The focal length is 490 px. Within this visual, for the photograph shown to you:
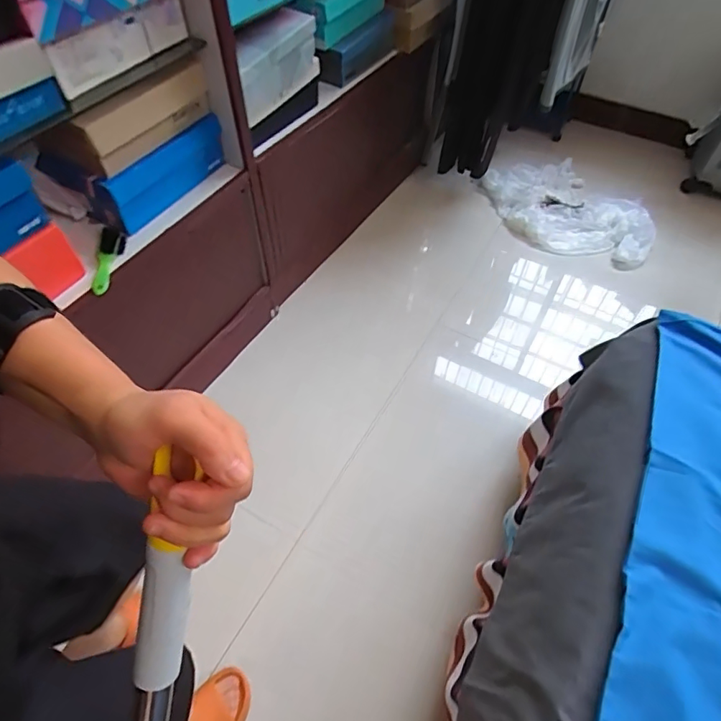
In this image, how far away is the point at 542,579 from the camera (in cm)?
73.0

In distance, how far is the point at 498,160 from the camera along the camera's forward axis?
2080 mm

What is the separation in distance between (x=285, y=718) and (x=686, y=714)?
888mm

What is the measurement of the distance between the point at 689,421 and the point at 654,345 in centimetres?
18.9

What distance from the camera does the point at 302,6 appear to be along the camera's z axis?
1.181 meters

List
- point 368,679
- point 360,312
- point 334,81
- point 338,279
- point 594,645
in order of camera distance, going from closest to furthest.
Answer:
point 594,645, point 368,679, point 334,81, point 338,279, point 360,312

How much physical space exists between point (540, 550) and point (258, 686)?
0.788 metres

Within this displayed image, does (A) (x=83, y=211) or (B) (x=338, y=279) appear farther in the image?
(B) (x=338, y=279)

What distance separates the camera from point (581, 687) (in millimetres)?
592

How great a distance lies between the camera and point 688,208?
2005 mm

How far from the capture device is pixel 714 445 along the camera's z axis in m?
0.735

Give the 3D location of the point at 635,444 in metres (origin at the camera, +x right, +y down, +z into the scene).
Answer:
(0.434, 0.132, 0.770)

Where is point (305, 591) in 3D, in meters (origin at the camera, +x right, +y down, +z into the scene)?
(-0.141, 0.594, 1.256)

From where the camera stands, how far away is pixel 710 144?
1833 mm

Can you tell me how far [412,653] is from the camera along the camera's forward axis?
1.132 metres

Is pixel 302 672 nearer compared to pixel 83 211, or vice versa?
pixel 83 211

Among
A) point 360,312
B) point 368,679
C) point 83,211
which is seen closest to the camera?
point 83,211

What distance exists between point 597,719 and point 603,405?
0.503 m

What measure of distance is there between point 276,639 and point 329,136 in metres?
1.405

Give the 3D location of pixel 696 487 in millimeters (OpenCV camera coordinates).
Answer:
(483, 182, 701)

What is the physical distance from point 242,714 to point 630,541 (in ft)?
2.655

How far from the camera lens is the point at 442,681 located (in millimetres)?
1081

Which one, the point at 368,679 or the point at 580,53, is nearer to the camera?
the point at 368,679
